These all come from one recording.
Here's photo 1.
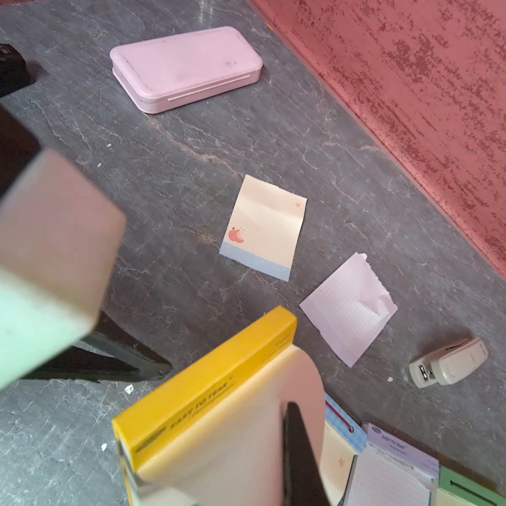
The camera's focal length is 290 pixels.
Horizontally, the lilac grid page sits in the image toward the right.
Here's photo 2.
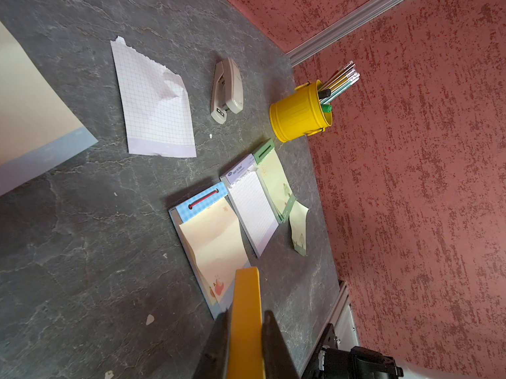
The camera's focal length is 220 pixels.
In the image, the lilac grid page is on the left.
